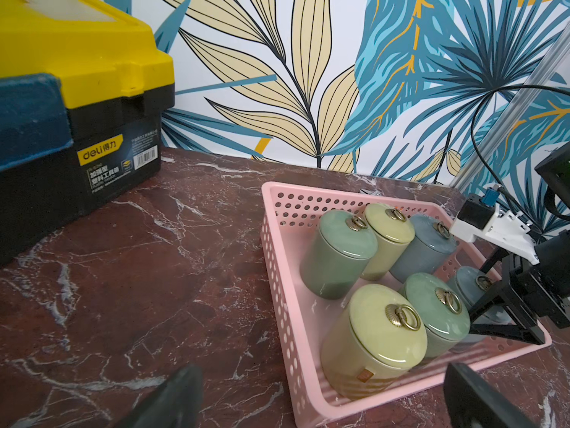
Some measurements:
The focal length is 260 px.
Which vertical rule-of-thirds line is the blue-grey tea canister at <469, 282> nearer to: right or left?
right
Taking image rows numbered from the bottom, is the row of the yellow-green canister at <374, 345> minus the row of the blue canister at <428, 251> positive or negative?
negative
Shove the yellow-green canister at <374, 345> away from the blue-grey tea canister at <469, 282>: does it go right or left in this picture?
left
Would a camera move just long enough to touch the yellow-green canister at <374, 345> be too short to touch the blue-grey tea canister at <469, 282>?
yes
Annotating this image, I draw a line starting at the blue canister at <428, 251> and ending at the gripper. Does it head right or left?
left
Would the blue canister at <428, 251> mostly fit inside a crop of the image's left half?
no
